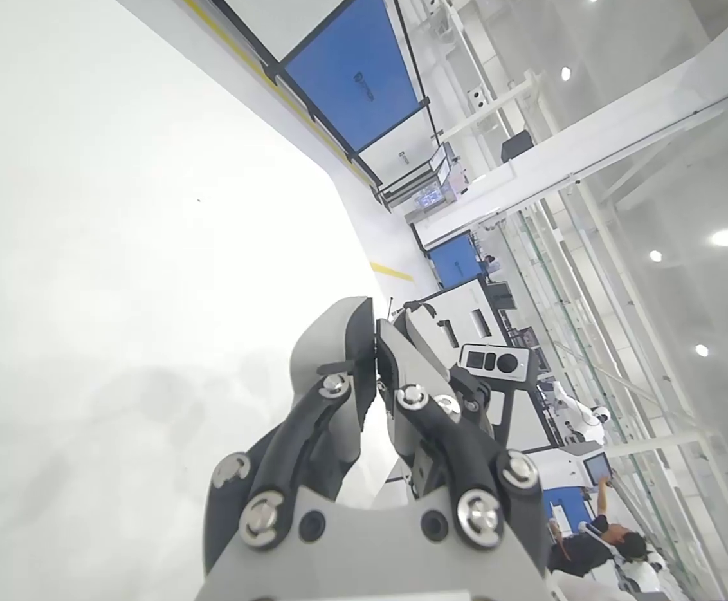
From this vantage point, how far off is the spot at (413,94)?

2.7 m

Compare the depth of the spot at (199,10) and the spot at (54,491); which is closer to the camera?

the spot at (54,491)

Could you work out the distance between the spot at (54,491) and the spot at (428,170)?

3.8 m

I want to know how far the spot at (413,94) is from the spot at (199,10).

1.7 m

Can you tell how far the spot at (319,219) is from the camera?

0.5 m

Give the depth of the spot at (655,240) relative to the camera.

3.8 m

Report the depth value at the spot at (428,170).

3.4 m

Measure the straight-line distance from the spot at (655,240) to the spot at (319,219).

5.3 m

